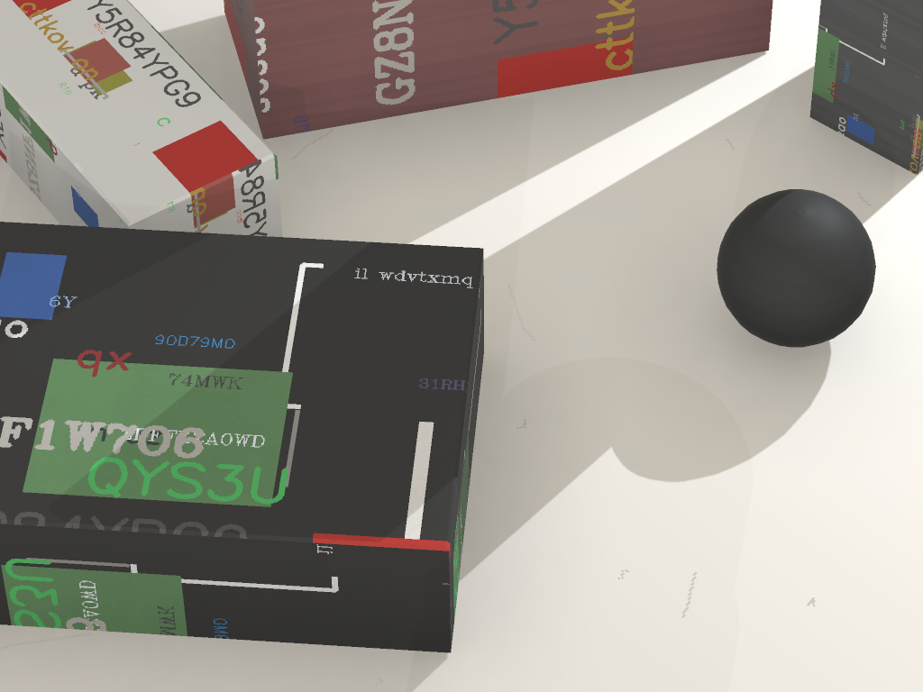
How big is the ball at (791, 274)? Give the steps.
Actual size ~ 4.2 cm
Endpoints: (760, 338), (831, 197)
Size in the image = sqrt((831 - 760)**2 + (338 - 197)**2) = 158 px
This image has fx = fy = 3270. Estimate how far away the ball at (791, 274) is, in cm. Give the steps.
Distance = focal length * actual size / size in the image = 3270 * 4.2 / 158 = 86.9 cm
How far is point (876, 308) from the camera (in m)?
0.91
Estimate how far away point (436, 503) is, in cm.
80.4
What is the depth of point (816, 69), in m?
0.94
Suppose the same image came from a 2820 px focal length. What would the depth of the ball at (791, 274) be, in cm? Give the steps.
Distance = focal length * actual size / size in the image = 2820 * 4.2 / 158 = 75.0 cm
